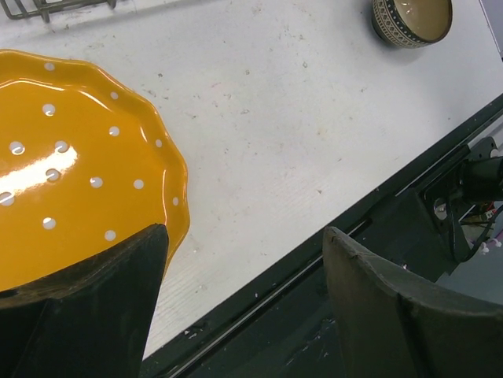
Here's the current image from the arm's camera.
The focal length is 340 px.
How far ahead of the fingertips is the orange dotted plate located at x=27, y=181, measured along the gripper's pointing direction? 6.8 centimetres
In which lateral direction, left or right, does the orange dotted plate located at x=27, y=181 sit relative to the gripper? left
